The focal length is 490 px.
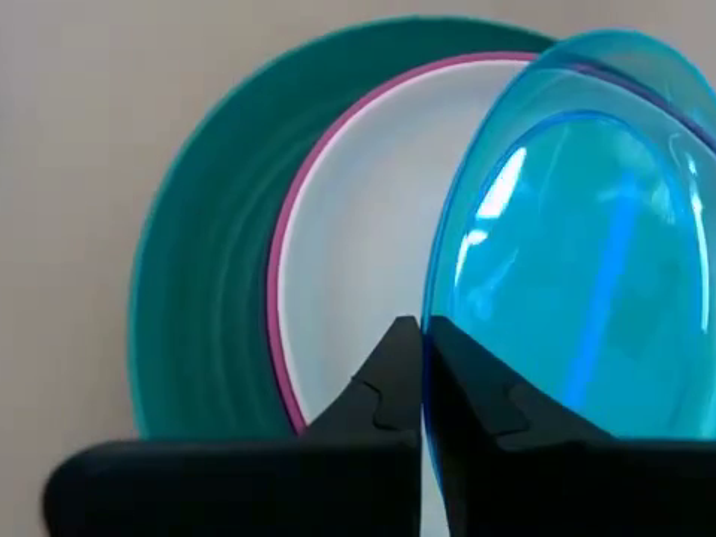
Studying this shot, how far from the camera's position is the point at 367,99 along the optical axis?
16.7 cm

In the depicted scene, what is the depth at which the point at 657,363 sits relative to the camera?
0.508 ft

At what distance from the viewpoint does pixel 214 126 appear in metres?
0.165

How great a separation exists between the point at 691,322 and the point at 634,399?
36 mm

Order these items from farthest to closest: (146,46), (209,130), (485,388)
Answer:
(146,46), (209,130), (485,388)

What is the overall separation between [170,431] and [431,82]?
0.141 metres

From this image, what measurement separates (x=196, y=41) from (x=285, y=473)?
237 millimetres

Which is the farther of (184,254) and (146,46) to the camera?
(146,46)

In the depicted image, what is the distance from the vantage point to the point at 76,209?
18.7cm

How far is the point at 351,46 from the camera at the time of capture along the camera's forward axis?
0.184 metres

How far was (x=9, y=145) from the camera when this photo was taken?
7.57 inches

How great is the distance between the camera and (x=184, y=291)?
15.4 centimetres

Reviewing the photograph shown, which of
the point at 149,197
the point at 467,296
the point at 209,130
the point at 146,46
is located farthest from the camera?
the point at 146,46

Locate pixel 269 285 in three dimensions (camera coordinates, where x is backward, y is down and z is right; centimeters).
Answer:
(-14.6, 0.5, -2.7)

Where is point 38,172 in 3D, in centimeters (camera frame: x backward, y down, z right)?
(-19.0, -3.8, -12.5)

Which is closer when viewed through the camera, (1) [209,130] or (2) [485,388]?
(2) [485,388]

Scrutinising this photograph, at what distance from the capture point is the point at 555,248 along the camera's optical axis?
0.145 meters

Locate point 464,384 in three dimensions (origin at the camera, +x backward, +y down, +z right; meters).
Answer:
(-0.073, 0.018, 0.016)

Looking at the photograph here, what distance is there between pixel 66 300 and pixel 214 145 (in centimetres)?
7.7

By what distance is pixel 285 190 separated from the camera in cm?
17.4

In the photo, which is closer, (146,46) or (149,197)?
(149,197)

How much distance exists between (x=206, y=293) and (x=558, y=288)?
11.1 cm

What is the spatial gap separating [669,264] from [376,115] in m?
0.111
